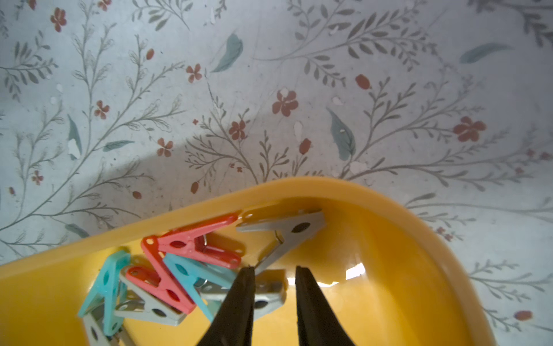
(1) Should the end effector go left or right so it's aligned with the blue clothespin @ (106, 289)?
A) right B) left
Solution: B)
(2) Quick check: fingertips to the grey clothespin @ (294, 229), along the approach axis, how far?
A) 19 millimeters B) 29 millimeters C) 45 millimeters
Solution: B)
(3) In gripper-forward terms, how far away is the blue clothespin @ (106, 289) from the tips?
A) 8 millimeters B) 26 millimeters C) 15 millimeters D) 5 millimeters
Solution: B)
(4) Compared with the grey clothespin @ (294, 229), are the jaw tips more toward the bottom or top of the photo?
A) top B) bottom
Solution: B)
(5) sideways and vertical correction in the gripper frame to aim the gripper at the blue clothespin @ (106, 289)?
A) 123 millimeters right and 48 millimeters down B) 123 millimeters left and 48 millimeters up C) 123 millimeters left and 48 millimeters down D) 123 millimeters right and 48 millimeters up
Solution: C)
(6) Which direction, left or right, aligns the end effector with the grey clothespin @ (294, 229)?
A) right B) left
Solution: A)
